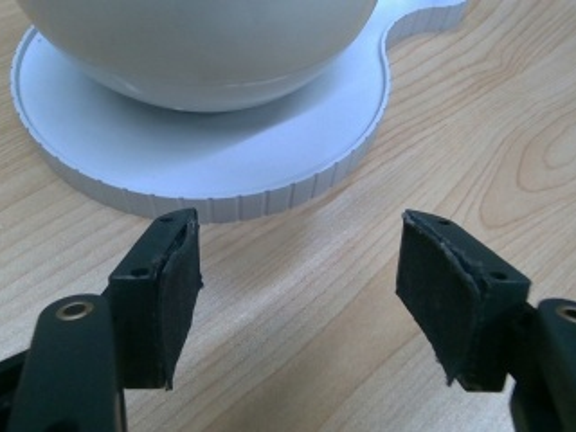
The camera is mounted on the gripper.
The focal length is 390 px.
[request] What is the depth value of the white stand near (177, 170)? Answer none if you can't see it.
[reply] About 0.143 m.
